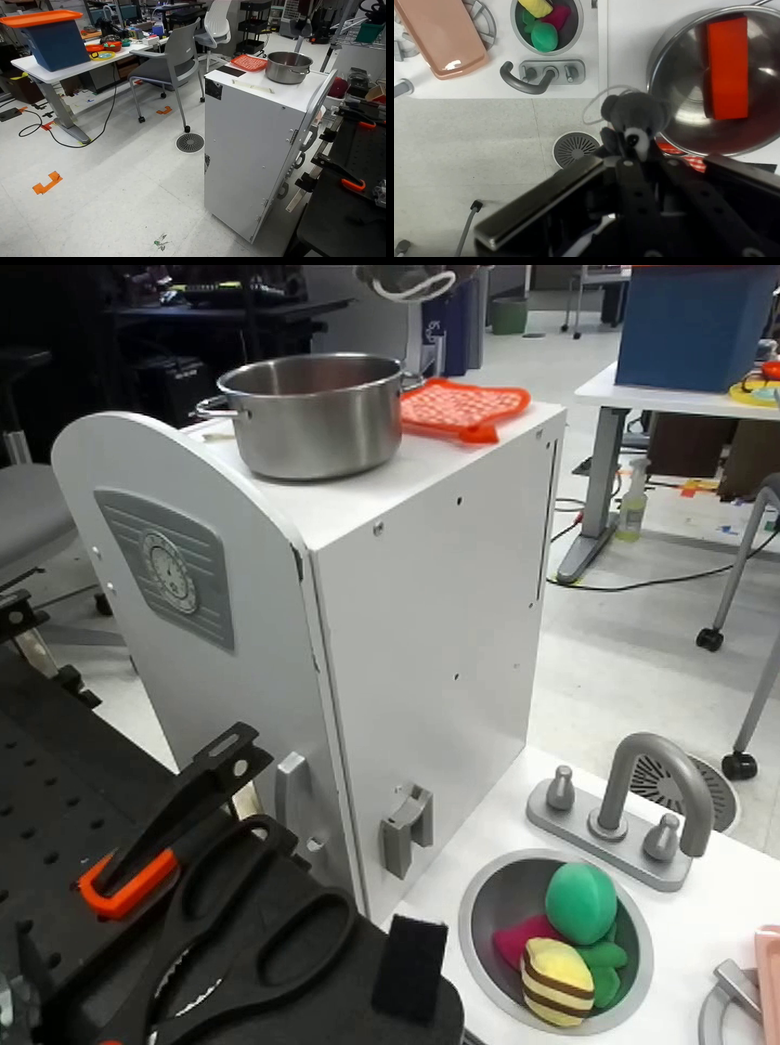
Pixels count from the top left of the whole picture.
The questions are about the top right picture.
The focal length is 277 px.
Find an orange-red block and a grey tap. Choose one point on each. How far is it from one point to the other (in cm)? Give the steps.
Orange-red block: pixel (728, 69), depth ≈ 23.5 cm
Grey tap: pixel (526, 88), depth ≈ 51.4 cm
Difference across the image ≈ 23.4 cm
Depth difference = 51.4 - 23.5 = 27.9 cm
Total distance = sqrt(difference across the image^2 + depth difference^2) = sqrt(23.4^2 + 27.9^2) = 36.4 cm
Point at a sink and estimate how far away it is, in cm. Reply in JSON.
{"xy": [570, 35], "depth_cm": 63.5}
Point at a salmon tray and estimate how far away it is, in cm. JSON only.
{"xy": [439, 29], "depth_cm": 62.8}
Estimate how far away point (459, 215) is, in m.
1.589
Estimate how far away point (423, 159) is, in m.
1.435
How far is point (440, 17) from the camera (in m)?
0.616
